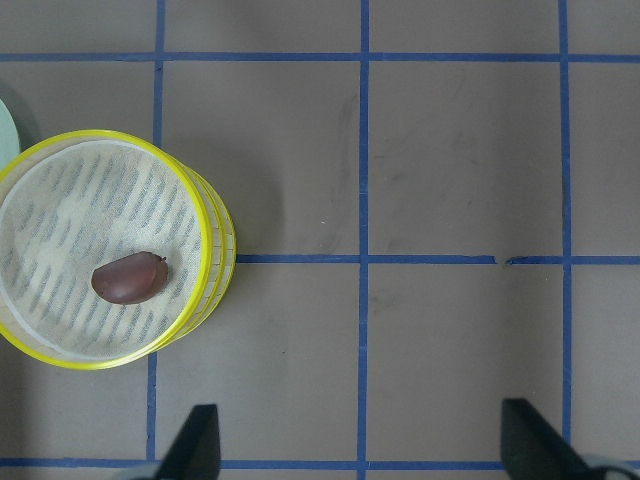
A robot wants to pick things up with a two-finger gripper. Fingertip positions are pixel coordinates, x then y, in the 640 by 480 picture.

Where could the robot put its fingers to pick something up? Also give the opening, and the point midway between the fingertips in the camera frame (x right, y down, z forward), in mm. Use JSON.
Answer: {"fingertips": [[123, 247], [148, 311]], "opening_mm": 66, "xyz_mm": [-182, 41, 443]}

